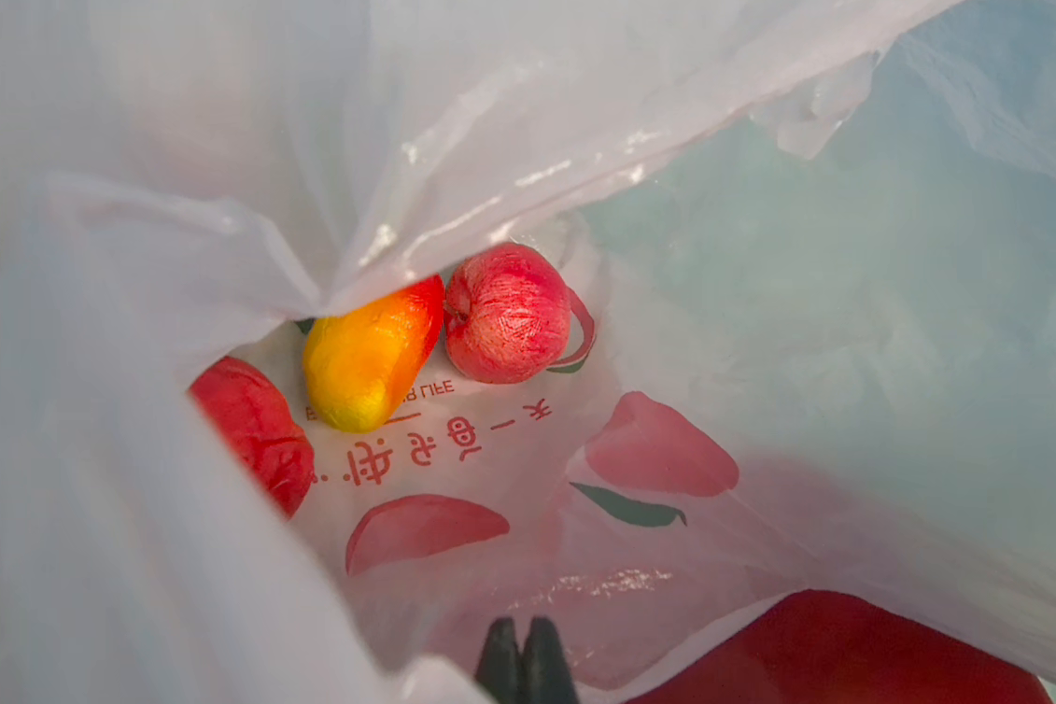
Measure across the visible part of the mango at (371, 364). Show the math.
Actual size ≈ 5.6 cm
Edges: (306, 389), (436, 341)
Size in pixels = √((436 − 306)² + (389 − 341)²) = 139 px
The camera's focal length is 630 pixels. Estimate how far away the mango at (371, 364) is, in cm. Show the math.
Depth = focal length × actual size / size in pixels = 630 × 5.6 / 139 = 25.4 cm
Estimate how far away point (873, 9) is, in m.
0.091
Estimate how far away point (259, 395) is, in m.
0.203
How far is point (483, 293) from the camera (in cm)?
26.5
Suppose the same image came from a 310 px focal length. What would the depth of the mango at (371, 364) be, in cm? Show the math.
Depth = focal length × actual size / size in pixels = 310 × 5.6 / 139 = 12.5 cm
